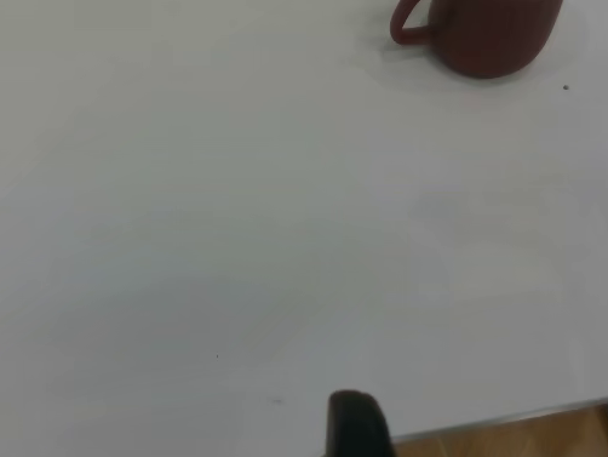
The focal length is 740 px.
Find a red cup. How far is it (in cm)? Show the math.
Location: (491, 21)
Endpoints: (390, 25), (554, 25)
Span in the image = 554 - 390 = 164 px
Real span ≈ 11.8 cm
Distance from the camera = focal length × real span / span in the image = 740 × 11.8 / 164 = 53.2 cm
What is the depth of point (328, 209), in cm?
54.2
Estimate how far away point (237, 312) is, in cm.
50.8
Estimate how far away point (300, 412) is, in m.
0.48
